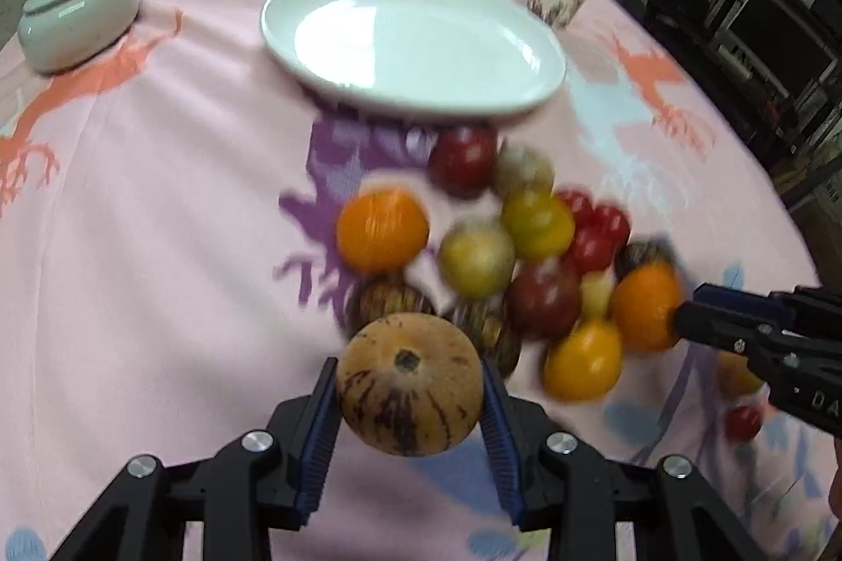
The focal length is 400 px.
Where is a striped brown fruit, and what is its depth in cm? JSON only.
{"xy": [409, 383], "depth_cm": 9.7}
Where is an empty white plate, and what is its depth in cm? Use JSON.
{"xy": [530, 69], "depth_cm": 31.2}
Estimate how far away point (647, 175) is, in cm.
28.9
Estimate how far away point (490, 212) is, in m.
0.24
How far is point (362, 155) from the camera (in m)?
0.23
